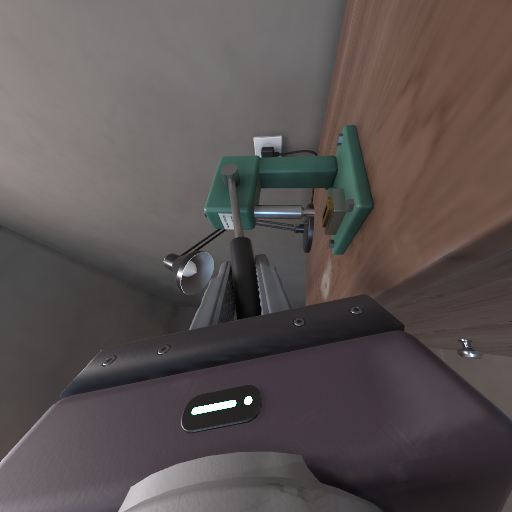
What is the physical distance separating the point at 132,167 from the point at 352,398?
2.947 feet

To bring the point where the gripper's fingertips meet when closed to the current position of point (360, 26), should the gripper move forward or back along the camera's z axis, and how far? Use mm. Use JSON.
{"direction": "forward", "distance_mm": 55}

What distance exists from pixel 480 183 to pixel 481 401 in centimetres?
9.1

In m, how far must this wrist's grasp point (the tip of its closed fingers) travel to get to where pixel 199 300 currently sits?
2.81

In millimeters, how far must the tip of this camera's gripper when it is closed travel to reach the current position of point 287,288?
1635

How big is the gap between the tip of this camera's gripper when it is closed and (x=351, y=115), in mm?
265

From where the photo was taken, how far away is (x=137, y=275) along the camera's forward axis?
1980 millimetres

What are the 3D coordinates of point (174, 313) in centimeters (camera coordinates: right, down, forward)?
(-149.9, 105.8, 336.1)

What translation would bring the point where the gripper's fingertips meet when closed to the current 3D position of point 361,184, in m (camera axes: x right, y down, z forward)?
(0.117, -0.085, 0.000)

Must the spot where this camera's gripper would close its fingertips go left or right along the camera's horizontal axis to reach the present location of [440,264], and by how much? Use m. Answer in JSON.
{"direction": "right", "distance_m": 0.113}

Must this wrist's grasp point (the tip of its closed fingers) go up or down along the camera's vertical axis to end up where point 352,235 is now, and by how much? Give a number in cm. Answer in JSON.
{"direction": "up", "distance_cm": 3.7}

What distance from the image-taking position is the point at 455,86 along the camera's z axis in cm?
9.4

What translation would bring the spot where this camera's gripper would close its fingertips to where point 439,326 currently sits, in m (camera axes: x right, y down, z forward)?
(0.298, 0.098, 0.102)

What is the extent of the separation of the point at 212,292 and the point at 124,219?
116.8 centimetres

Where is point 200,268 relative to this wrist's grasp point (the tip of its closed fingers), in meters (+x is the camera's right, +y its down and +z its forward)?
(-0.173, 0.029, 0.418)

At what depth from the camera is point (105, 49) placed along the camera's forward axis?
1.349 ft

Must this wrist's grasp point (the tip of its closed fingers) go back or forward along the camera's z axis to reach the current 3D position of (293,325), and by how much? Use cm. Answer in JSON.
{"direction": "back", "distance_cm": 12.0}

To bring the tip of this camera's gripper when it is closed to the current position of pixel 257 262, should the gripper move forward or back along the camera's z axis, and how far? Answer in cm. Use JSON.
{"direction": "back", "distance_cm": 2.4}

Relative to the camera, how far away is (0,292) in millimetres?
1291

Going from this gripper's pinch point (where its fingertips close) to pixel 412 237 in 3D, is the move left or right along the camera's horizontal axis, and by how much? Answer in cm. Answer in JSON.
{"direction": "right", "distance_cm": 11.3}
